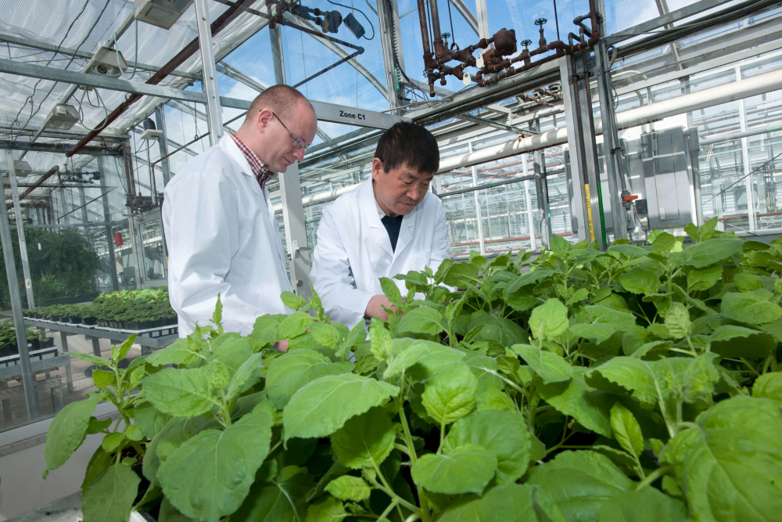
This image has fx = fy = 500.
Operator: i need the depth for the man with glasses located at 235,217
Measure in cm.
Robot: It's roughly 155.7 centimetres from the lens.
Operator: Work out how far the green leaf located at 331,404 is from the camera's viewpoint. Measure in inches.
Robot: It's about 24.3 inches away.
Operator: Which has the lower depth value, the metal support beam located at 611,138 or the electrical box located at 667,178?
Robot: The metal support beam is closest.
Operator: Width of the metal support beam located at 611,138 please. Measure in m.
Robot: About 0.074 metres, judging by the image.
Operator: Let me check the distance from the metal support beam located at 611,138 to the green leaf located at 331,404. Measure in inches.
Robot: 97.8 inches
